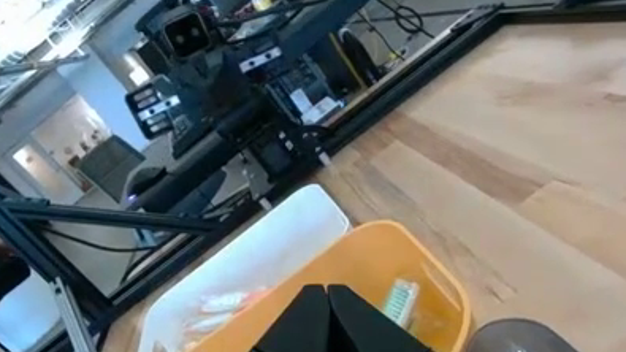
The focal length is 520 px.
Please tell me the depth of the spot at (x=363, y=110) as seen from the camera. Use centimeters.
Approx. 78.4 cm
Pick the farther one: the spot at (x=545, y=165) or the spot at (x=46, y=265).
The spot at (x=46, y=265)
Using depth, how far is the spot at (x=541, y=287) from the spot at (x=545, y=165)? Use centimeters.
Approx. 13.5 cm
